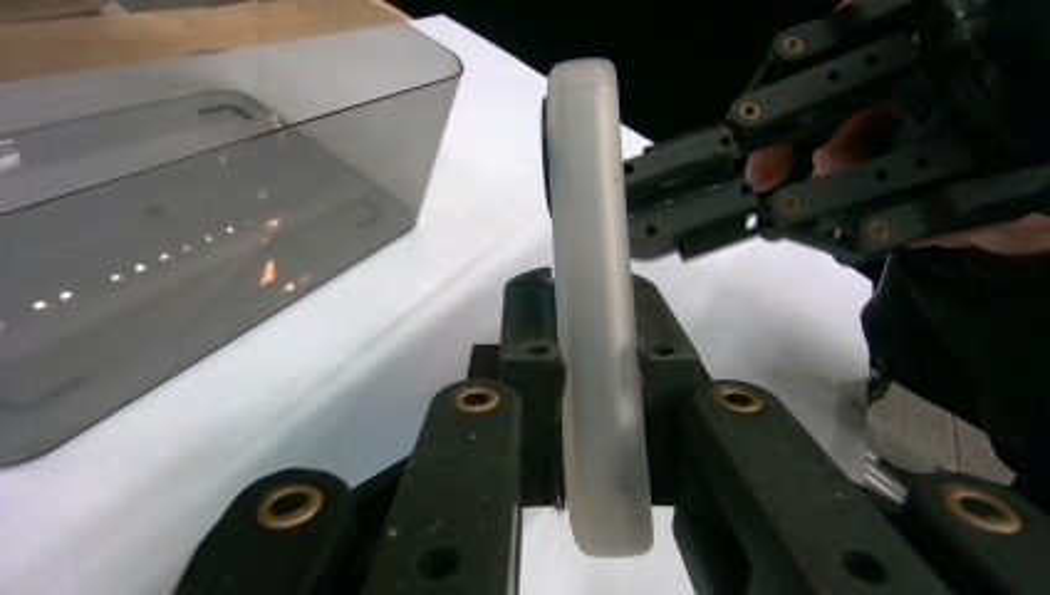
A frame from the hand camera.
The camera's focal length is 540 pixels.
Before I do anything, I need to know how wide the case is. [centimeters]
1.1cm.
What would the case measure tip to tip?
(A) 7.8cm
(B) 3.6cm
(A) 7.8cm
